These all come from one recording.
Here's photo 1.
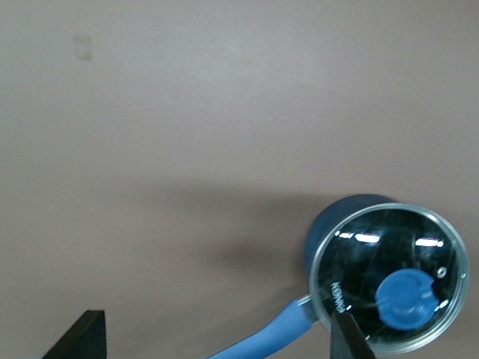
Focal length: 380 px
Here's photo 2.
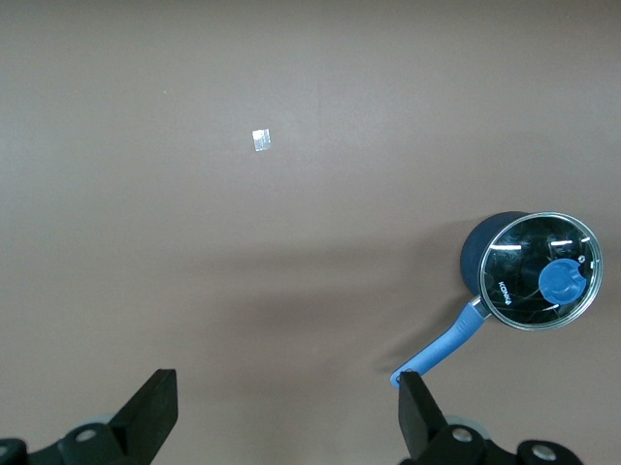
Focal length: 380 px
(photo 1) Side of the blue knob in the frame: right.
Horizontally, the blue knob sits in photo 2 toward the right.
